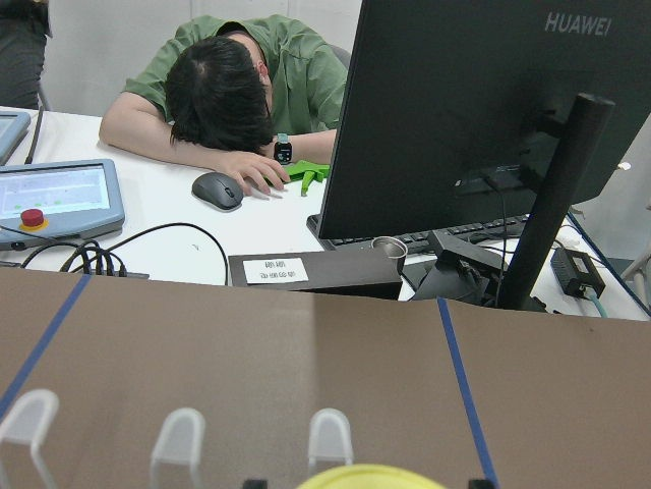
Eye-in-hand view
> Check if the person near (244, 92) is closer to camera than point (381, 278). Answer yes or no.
no
